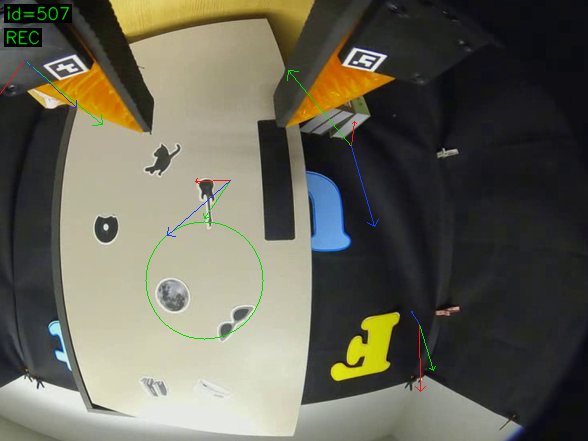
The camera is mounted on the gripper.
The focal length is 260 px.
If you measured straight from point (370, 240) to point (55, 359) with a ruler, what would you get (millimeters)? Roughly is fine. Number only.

1368

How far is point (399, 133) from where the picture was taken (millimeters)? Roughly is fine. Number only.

928

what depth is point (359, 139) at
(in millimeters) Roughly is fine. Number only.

888

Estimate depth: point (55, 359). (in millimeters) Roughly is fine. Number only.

591

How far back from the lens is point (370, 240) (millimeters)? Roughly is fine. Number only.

872

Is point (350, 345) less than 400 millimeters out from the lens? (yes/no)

No.

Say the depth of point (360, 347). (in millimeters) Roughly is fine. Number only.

840

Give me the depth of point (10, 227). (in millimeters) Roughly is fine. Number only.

581

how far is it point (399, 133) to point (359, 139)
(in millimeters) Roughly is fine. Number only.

200

